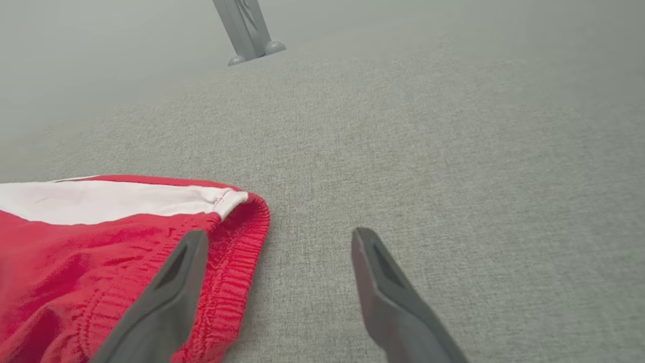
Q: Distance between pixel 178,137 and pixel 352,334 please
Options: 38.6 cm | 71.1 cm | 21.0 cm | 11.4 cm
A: 21.0 cm
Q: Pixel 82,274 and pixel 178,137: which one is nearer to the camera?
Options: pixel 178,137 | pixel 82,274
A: pixel 82,274
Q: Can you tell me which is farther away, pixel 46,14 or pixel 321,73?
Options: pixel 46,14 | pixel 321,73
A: pixel 46,14
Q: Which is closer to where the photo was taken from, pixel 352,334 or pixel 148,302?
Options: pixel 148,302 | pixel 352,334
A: pixel 148,302
